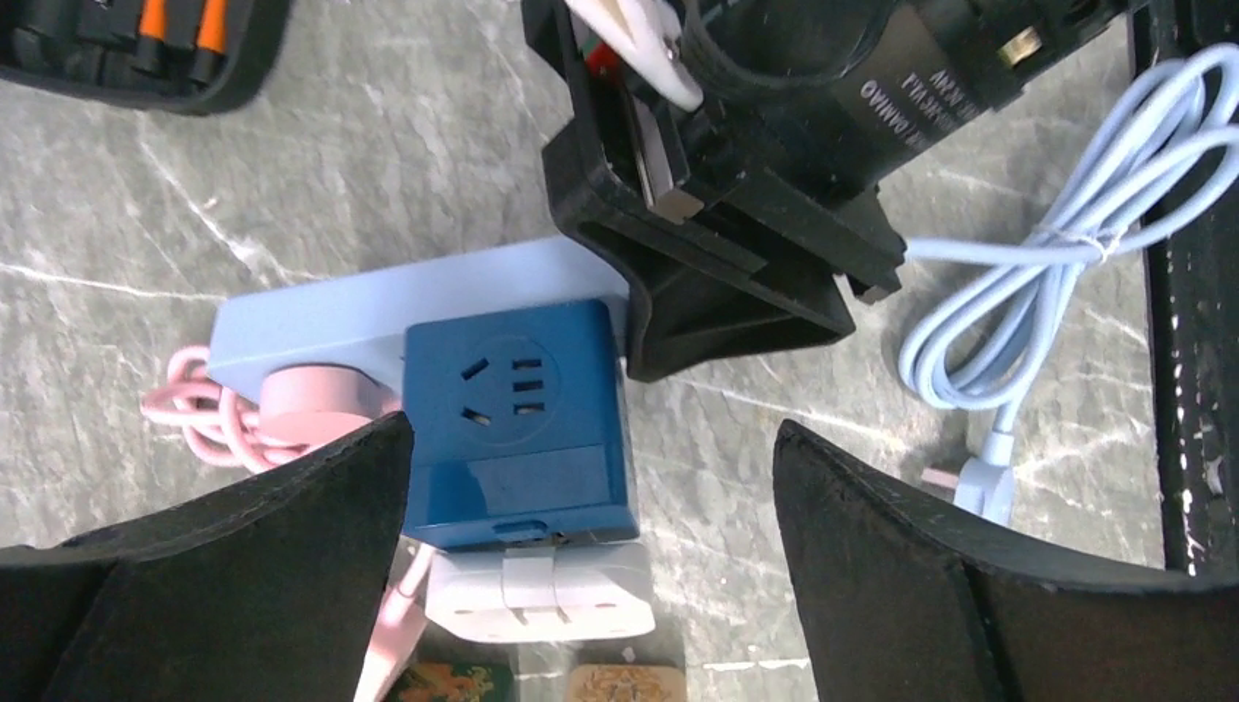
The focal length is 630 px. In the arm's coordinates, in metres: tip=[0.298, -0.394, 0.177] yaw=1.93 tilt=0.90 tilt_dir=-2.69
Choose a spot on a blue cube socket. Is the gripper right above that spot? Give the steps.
Blue cube socket: pixel (513, 398)
Spot straight below the gripper: (599, 423)
Gap right in the picture: about -0.024 m
Gap up in the picture: about 0.006 m
Picture right, in the arm's axes = (cos(yaw), sin(yaw)) = (cos(1.93), sin(1.93)) = (-0.352, 0.936)
Picture up, in the arm's axes = (-sin(yaw), cos(yaw)) = (-0.936, -0.352)
Move = gap right * picture right + gap up * picture up = -0.024 * (-0.352, 0.936) + 0.006 * (-0.936, -0.352) = (0.003, -0.025) m
Goal = tip + move = (0.298, -0.394) + (0.003, -0.025) = (0.301, -0.419) m
Length of the move = sqrt(0.003^2 + (-0.025)^2) = 0.025 m
Lined up (within 0.02 m)? 0.025 >= 0.02, so no
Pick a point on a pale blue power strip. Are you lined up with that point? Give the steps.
Pale blue power strip: pixel (333, 322)
Spot straight below the gripper: (599, 423)
Gap right in the picture: about -0.089 m
Gap up in the picture: about 0.027 m
Picture right, in the arm's axes = (cos(yaw), sin(yaw)) = (cos(1.93), sin(1.93)) = (-0.352, 0.936)
Picture up, in the arm's axes = (-sin(yaw), cos(yaw)) = (-0.936, -0.352)
Move = gap right * picture right + gap up * picture up = -0.089 * (-0.352, 0.936) + 0.027 * (-0.936, -0.352) = (0.006, -0.093) m
Goal = tip + move = (0.298, -0.394) + (0.006, -0.093) = (0.304, -0.487) m
Length of the move = sqrt(0.006^2 + (-0.093)^2) = 0.093 m
Lined up (within 0.02 m)? 0.093 >= 0.02, so no
